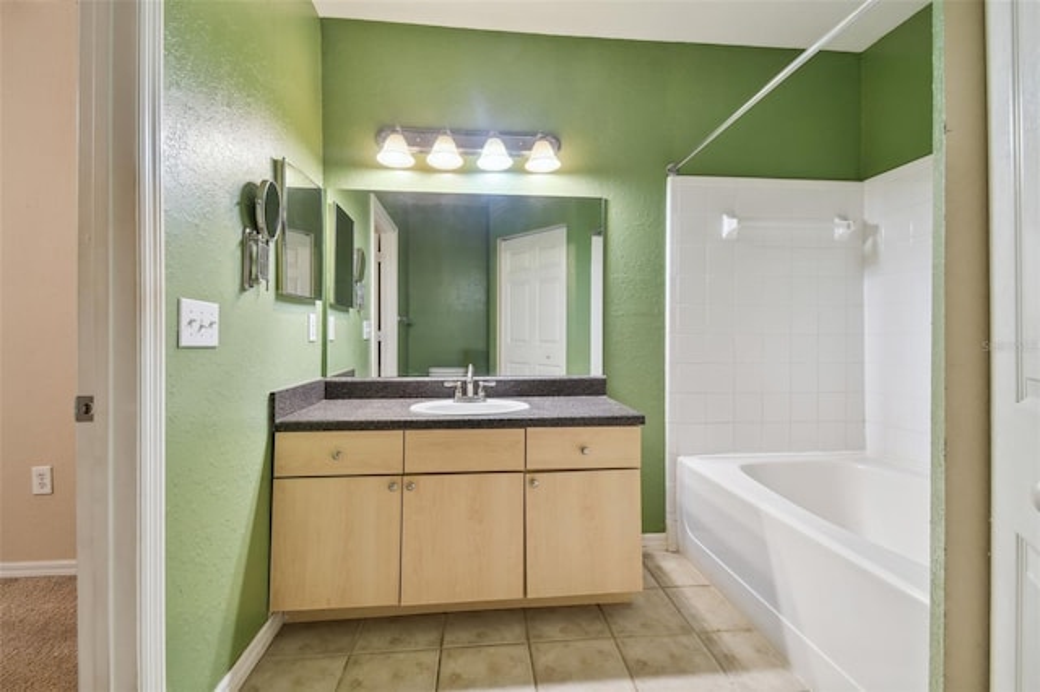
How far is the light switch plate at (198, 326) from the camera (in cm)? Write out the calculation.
Endpoints: (197, 299), (197, 348)
Physical span ≈ 12.3 cm
Span in the image = 348 - 299 = 49 px
Focal length ≈ 450 px
Distance from the camera = focal length · physical span / span in the image = 450 · 12.3 / 49 = 113.0 cm
